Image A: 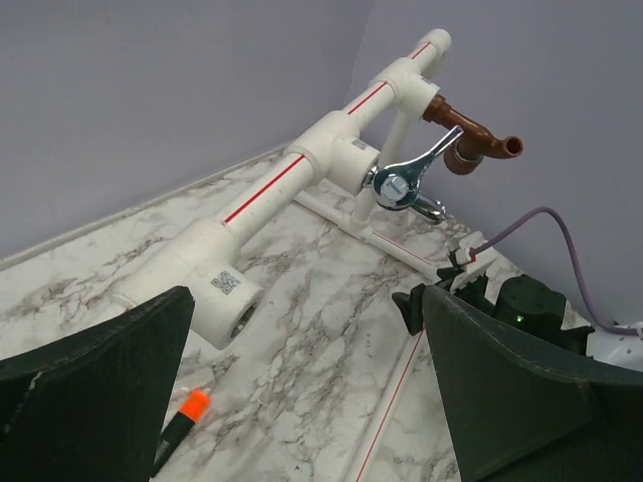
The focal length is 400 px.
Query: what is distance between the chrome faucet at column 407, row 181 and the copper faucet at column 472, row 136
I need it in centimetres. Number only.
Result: 17.5
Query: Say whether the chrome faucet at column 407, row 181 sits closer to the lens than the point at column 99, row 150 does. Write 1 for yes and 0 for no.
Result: 1
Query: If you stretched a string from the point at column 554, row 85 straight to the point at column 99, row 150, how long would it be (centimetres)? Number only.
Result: 73.4
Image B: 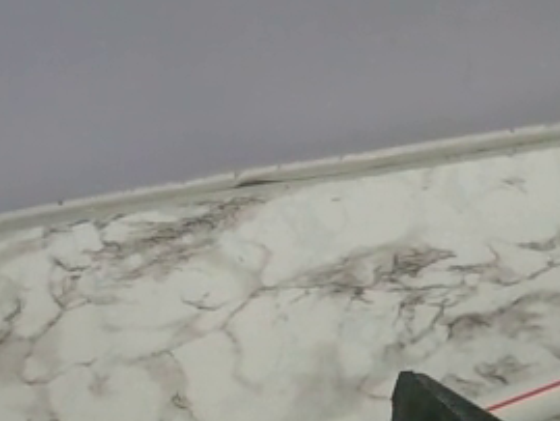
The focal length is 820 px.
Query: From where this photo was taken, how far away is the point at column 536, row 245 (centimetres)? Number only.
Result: 53.7
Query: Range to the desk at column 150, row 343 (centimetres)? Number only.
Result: 55.0
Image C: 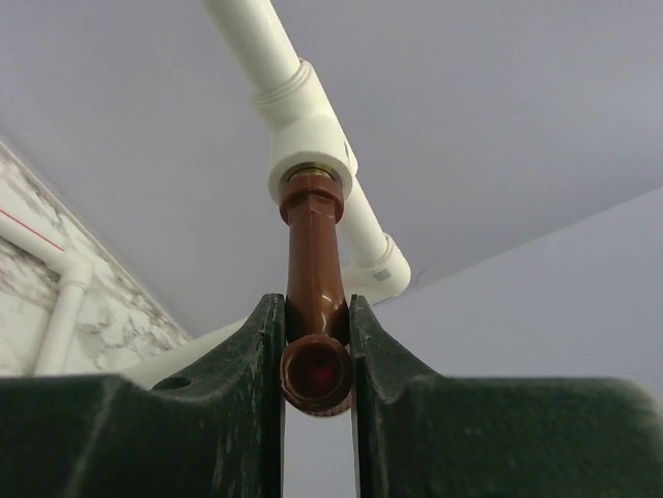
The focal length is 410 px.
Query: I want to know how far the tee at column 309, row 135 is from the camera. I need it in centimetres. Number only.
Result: 17.4
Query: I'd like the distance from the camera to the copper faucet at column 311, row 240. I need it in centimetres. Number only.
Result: 15.0
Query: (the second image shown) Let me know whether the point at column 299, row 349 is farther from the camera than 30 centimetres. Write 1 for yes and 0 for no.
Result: 1
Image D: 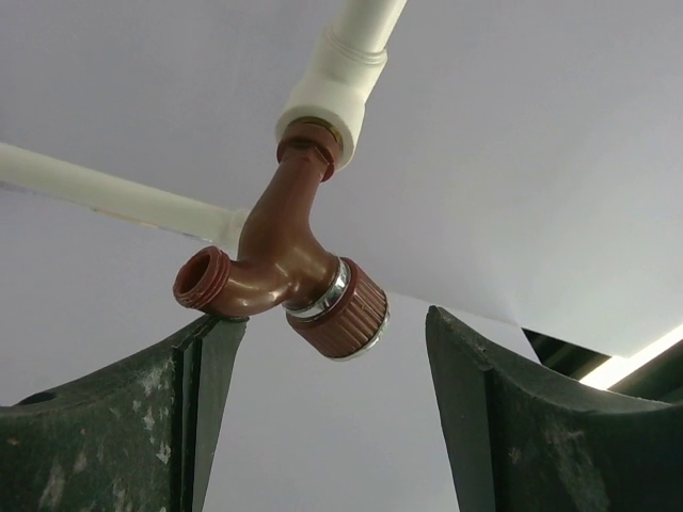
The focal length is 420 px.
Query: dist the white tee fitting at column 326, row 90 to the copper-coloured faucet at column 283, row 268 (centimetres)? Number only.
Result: 9.1
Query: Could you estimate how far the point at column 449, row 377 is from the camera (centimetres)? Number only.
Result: 11.1
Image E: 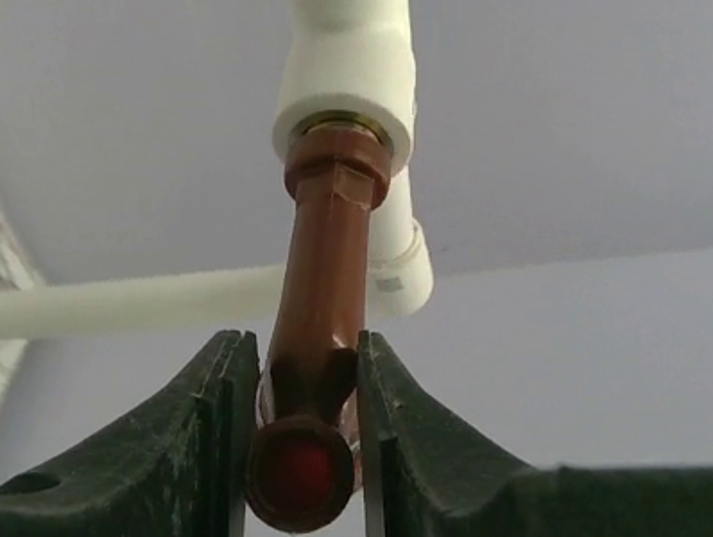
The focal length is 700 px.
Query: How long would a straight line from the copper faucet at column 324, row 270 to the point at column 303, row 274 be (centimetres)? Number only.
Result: 0.5
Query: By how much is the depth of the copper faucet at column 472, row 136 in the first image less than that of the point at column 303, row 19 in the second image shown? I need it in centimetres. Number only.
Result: 12.0
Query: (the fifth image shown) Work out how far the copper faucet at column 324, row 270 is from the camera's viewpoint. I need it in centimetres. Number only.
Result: 15.7
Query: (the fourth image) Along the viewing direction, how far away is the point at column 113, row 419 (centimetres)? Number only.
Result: 7.1
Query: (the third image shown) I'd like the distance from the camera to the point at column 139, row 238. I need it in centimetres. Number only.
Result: 59.8
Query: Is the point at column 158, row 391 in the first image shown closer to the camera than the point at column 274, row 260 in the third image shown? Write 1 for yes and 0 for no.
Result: 1
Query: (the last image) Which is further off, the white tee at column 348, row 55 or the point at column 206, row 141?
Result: point at column 206, row 141
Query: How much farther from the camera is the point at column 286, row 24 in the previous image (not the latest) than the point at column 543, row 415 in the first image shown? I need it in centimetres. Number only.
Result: 41.7
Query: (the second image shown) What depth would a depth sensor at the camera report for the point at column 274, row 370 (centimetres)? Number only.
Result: 52.3
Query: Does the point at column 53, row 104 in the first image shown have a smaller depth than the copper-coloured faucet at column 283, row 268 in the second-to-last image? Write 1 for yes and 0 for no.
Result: 0
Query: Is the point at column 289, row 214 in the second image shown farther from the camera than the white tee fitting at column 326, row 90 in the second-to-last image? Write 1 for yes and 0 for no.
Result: 1
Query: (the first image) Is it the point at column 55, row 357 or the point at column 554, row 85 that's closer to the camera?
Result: point at column 55, row 357
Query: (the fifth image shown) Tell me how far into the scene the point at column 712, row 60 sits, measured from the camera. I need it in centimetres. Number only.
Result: 55.7
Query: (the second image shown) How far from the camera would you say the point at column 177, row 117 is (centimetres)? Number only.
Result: 56.4
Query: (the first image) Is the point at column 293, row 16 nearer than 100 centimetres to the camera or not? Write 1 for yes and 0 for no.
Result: 1
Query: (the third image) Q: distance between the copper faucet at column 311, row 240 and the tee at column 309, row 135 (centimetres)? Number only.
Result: 5.2
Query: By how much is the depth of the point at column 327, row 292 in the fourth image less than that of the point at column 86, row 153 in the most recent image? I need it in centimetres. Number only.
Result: 46.6
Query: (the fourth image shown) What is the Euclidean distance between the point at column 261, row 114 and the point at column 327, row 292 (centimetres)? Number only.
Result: 46.1
